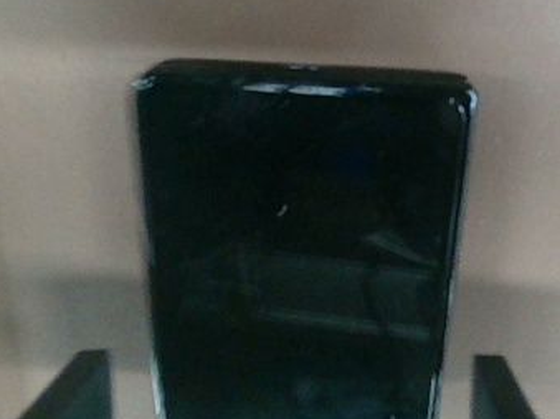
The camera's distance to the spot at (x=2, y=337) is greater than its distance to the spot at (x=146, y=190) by 0.042 m.
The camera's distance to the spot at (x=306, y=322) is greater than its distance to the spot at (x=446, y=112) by 0.026 m.
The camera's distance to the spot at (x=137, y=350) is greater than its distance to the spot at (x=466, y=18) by 0.049 m.
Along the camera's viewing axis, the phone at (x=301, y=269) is 0.141 m out.
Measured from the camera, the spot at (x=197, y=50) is 0.139 m away.
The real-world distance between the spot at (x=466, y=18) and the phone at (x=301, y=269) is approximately 0.064 m.
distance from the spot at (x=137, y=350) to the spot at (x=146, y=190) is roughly 0.057 m
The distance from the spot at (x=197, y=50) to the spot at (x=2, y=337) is 0.098 m.
